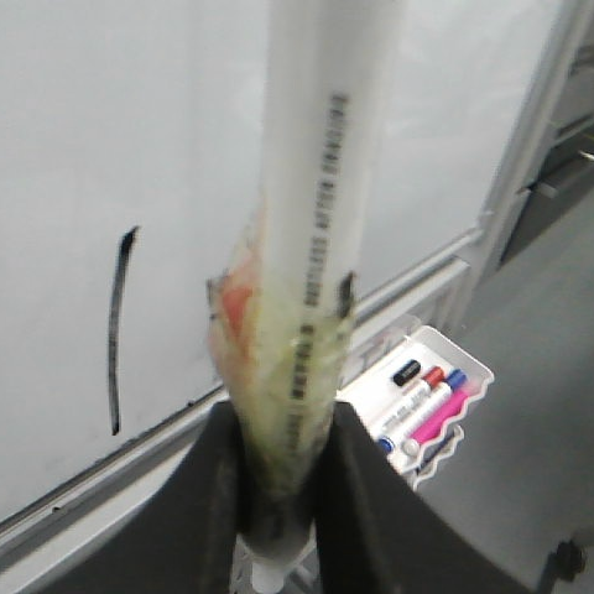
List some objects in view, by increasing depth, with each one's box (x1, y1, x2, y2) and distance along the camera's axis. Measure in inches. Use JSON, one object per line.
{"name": "marker pen", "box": [377, 369, 467, 454], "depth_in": 20.9}
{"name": "marker pen", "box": [402, 389, 470, 457], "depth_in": 21.8}
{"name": "white plastic tray", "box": [338, 325, 494, 489], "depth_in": 22.8}
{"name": "marker pen", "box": [369, 366, 444, 438], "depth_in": 23.2}

